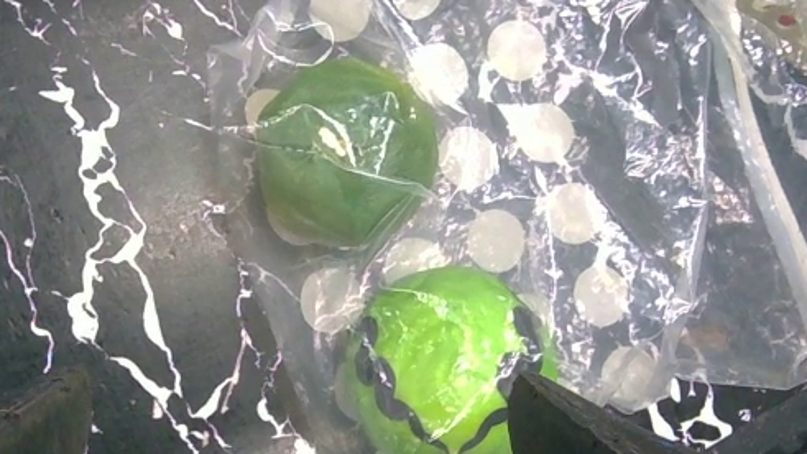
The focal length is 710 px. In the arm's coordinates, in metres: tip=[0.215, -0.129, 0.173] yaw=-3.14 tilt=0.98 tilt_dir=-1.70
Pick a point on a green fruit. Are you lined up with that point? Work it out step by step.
Green fruit: pixel (347, 127)
Going straight down, the gripper lands at: (228, 372)
Error right in the image ≈ 0.037 m
Error up in the image ≈ 0.090 m
Image right, in the arm's axes = (cos(yaw), sin(yaw)) = (cos(-3.14), sin(-3.14)) = (-1.000, -0.002)
Image up, in the arm's axes = (-sin(yaw), cos(yaw)) = (0.002, -1.000)
Move = error right * image right + error up * image up = 0.037 * (-1.000, -0.002) + 0.090 * (0.002, -1.000) = (-0.037, -0.090) m
New position = tip + move = (0.215, -0.129) + (-0.037, -0.090) = (0.178, -0.219) m
Length of the move = sqrt((-0.037)^2 + (-0.090)^2) = 0.097 m
Lined up (within 0.02 m)? 0.097 >= 0.02, so no
